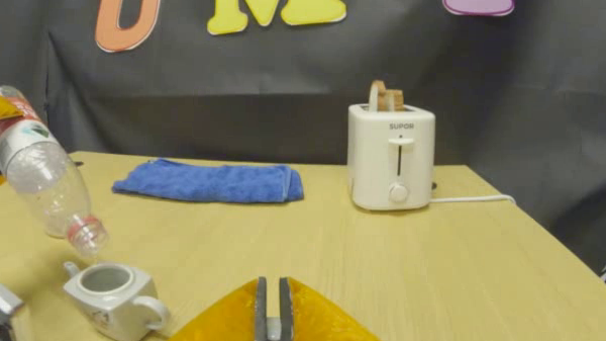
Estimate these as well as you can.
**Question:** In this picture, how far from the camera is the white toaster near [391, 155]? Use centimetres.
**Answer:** Roughly 43.9 cm.

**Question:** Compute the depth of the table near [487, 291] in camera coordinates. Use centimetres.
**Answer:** It's roughly 25.8 cm from the lens.

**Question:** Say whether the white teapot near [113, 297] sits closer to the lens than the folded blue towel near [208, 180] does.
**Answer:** yes

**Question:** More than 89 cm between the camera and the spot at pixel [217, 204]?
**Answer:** no

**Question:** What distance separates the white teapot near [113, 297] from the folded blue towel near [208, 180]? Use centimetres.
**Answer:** 40.6 cm or so.

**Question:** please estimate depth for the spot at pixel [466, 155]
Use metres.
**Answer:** Around 0.638 m.

